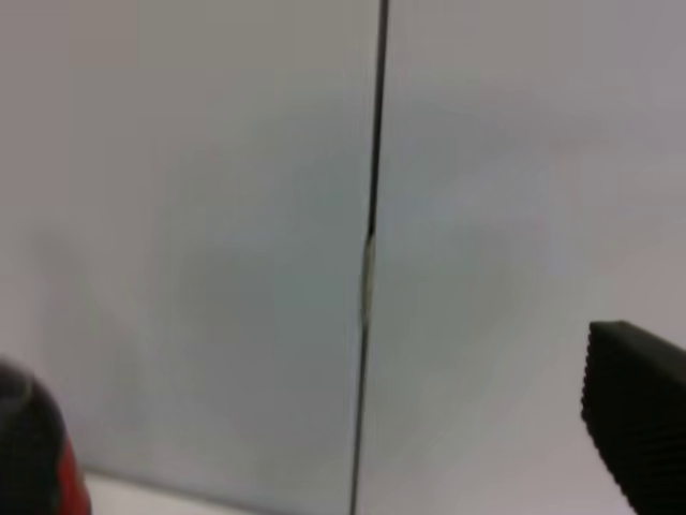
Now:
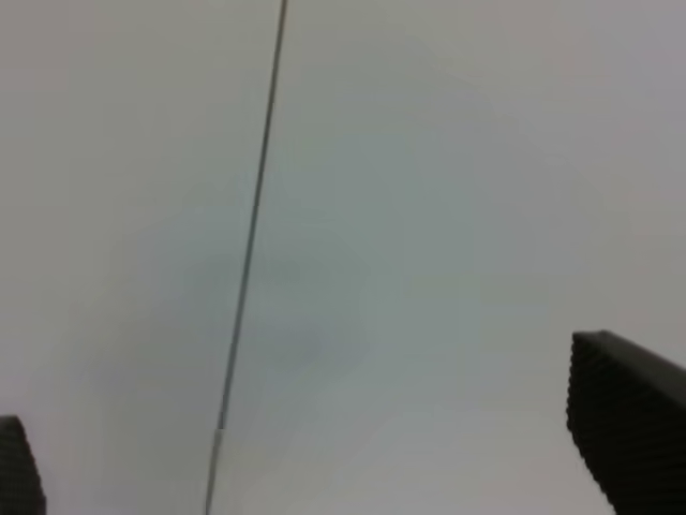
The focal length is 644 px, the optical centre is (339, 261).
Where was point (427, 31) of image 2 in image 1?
out of view
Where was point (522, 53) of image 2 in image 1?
out of view
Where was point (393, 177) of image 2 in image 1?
out of view
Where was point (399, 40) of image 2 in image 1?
out of view
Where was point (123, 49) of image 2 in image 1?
out of view
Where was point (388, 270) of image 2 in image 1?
out of view
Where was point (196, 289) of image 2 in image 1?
out of view
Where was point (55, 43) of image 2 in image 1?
out of view
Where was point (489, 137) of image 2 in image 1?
out of view
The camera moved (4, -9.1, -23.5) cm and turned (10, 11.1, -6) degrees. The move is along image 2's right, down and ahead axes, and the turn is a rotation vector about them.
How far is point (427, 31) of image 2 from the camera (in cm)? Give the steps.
In image 1: out of view, so can't triangulate
Depth by eye ≈ 36.9 cm
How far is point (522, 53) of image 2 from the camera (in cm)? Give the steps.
In image 1: out of view, so can't triangulate
Depth by eye ≈ 37.3 cm
